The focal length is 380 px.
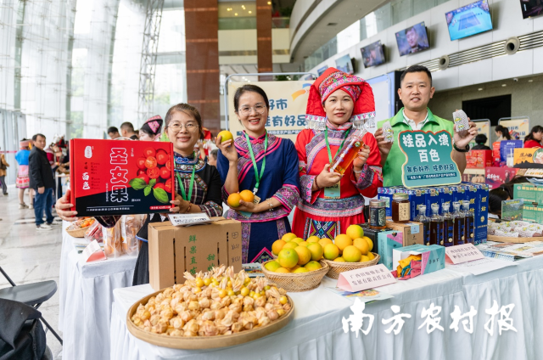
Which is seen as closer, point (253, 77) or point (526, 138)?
point (526, 138)

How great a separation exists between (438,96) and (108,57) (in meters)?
14.8

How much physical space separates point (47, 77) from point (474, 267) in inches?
651

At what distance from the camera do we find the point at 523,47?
26.8 ft

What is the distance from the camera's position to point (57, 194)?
851 centimetres

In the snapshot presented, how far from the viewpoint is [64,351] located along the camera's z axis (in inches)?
76.4

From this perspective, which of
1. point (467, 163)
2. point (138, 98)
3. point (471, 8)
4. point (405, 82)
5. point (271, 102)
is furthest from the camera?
point (138, 98)

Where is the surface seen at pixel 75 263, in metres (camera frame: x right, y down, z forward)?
(-1.05, 0.45, 2.02)

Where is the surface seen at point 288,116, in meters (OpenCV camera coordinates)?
(0.18, -0.67, 4.00)

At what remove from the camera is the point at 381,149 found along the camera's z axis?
2.05 m

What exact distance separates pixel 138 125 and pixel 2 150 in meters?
6.70

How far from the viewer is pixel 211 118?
384 inches

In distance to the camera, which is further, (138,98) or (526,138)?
(138,98)

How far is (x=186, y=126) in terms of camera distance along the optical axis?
177 centimetres

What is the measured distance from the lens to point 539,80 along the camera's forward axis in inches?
345

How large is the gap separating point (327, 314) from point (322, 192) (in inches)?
33.9

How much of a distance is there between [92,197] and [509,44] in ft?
31.8

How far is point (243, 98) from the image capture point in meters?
1.93

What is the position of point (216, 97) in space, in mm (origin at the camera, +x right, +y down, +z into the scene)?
(-1411, -2133, 9750)

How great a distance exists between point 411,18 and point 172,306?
38.0 ft

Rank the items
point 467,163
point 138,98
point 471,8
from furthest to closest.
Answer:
point 138,98 → point 471,8 → point 467,163

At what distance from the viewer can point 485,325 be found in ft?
5.25

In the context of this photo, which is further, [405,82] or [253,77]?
[253,77]
